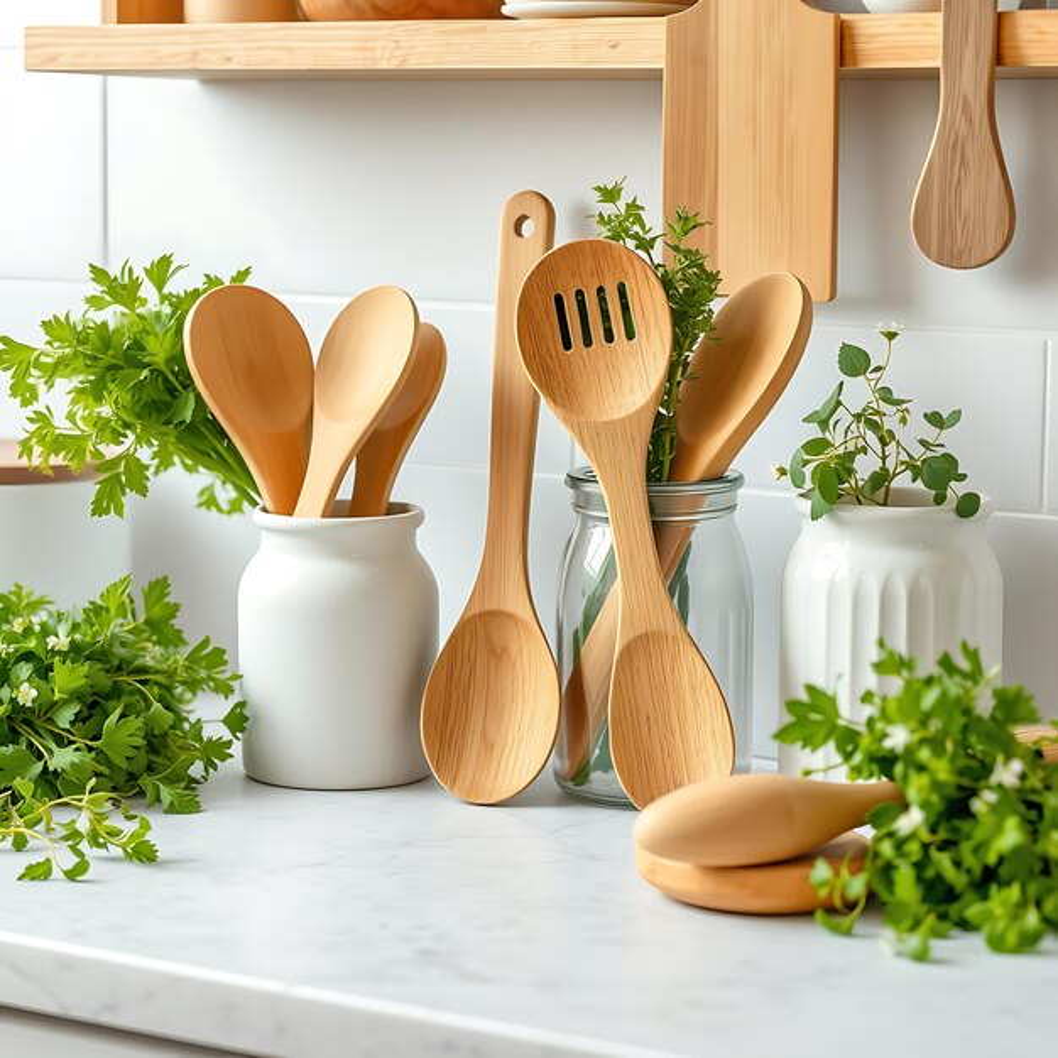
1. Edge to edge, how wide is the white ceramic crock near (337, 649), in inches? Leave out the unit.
3.8
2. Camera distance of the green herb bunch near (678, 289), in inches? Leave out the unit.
53.5
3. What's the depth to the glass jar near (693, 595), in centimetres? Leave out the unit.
138.6
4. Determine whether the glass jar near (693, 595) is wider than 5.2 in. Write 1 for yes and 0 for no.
0
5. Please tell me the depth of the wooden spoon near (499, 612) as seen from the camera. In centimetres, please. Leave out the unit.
140.3
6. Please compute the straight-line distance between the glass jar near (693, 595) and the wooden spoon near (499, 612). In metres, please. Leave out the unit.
0.098
